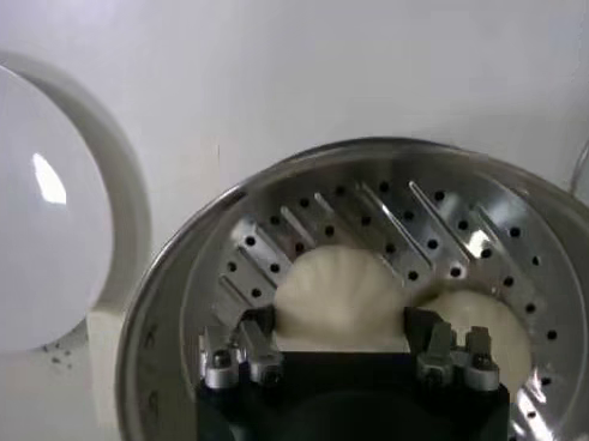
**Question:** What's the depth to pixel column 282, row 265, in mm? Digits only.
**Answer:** 273

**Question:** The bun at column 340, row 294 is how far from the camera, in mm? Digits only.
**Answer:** 225

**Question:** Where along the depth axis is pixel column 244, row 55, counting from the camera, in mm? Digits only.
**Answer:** 383

